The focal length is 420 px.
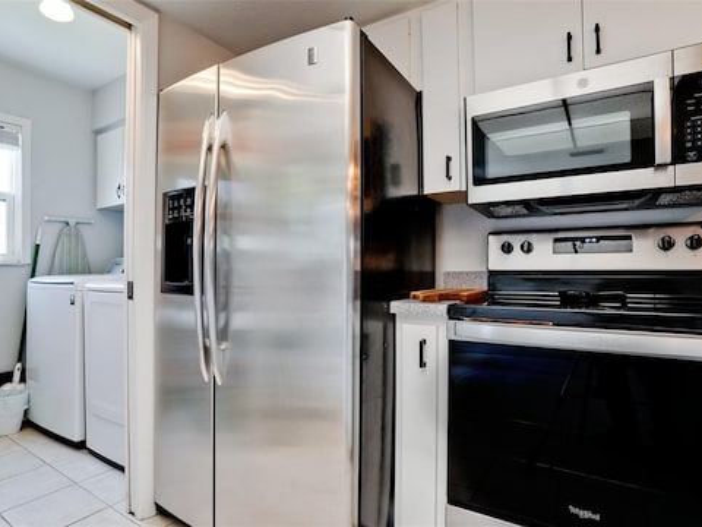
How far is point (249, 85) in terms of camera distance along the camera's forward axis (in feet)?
4.70

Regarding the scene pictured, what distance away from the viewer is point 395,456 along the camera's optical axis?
1.50 metres

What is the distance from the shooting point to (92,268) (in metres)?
3.16

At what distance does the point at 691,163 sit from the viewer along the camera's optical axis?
1258 mm

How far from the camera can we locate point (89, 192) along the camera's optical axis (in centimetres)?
314

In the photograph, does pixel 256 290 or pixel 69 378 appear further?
pixel 69 378

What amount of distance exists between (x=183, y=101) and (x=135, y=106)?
281 millimetres

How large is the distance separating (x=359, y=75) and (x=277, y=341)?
872 millimetres

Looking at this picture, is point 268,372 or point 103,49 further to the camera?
point 103,49

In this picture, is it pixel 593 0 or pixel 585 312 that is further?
pixel 593 0

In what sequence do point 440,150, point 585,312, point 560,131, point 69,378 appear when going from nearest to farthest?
1. point 585,312
2. point 560,131
3. point 440,150
4. point 69,378

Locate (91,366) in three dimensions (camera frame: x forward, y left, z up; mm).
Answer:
(2232, 1441, -572)

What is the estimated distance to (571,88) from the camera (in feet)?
4.56

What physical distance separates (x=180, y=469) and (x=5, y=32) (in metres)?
2.65

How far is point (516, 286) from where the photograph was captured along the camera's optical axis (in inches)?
68.3

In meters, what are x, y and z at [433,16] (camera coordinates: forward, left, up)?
(1.74, -0.33, 1.01)

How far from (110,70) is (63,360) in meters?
1.96

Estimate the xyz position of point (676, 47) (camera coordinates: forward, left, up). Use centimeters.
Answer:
(136, -101, 67)

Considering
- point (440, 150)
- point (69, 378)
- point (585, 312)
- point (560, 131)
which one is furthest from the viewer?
point (69, 378)

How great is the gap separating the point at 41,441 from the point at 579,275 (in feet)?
9.93

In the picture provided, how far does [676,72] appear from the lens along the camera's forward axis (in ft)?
4.16

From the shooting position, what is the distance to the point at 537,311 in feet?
4.16

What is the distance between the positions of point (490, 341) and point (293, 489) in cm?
78
